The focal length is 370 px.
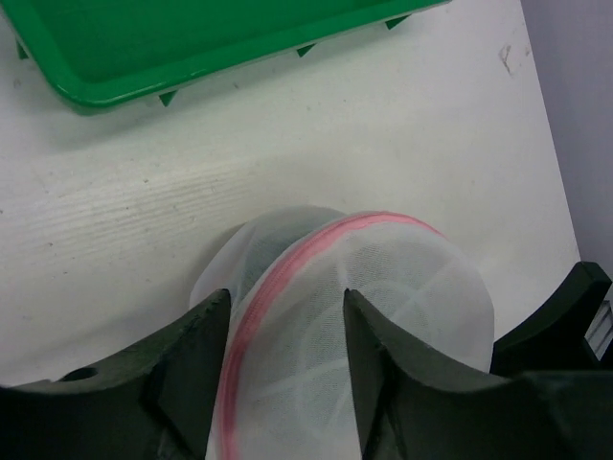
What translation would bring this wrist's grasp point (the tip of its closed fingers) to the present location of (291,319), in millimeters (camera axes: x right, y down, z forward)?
(-1, 12, 8)

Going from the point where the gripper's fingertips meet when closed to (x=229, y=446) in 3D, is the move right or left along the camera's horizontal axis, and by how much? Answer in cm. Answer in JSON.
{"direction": "left", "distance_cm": 2.6}

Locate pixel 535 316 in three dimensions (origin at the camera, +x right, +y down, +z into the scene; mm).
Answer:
(138, 52, 228)

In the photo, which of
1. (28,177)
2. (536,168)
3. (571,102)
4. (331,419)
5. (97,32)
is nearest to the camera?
(331,419)

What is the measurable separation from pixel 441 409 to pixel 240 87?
0.278 metres

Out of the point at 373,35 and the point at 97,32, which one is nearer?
the point at 97,32

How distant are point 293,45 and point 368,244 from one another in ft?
0.492

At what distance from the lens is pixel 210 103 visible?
0.875ft

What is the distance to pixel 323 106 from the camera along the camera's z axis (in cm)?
32.6

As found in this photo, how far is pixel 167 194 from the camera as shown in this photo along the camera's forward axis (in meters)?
0.245

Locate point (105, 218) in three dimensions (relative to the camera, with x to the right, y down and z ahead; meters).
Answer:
(-0.125, -0.009, 0.224)

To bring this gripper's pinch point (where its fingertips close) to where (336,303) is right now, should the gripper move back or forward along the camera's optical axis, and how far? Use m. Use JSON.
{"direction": "forward", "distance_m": 0.020}

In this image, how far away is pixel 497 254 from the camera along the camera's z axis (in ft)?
1.538

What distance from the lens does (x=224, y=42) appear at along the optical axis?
275mm

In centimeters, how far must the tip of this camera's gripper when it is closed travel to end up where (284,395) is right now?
4.8

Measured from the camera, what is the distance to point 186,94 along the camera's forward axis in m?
0.257

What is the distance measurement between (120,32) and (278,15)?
12.7 cm

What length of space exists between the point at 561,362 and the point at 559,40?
565 mm

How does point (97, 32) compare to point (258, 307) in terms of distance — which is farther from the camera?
point (97, 32)

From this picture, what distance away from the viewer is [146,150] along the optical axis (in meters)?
0.240

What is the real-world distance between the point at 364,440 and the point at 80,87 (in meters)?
0.186

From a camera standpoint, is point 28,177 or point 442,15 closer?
point 28,177

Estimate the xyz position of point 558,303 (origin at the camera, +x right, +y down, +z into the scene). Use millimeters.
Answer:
(145, 41, 217)

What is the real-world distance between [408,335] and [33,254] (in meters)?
0.207

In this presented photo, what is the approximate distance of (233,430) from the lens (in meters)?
0.150

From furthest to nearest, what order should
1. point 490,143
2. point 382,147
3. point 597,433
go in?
point 490,143 → point 382,147 → point 597,433

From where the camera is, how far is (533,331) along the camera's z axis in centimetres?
22.3
